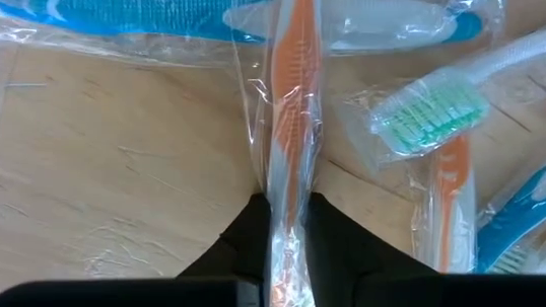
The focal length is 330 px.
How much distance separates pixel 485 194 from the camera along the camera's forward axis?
0.399 feet

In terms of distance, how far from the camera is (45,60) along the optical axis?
0.260 ft

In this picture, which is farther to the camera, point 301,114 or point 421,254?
point 421,254

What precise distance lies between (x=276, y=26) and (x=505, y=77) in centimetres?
7.4

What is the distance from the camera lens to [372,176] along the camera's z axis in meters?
0.111

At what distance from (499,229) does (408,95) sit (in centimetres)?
7.0

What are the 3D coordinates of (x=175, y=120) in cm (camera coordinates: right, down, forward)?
(-2.7, -0.9, 9.2)

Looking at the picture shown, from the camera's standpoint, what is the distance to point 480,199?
122mm

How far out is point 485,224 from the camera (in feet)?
0.403

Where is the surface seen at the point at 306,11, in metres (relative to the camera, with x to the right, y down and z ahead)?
(0.009, -0.037, 0.087)

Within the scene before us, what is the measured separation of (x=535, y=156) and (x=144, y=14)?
0.446 feet

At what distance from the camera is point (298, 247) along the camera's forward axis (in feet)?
0.361

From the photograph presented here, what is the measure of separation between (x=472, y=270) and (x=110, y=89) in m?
0.133

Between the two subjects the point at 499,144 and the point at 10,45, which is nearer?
the point at 10,45

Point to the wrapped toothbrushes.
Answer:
[288,107]

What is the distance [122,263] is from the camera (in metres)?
0.108

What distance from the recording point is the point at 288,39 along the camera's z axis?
0.089 metres

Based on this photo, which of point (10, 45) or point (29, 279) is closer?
point (10, 45)
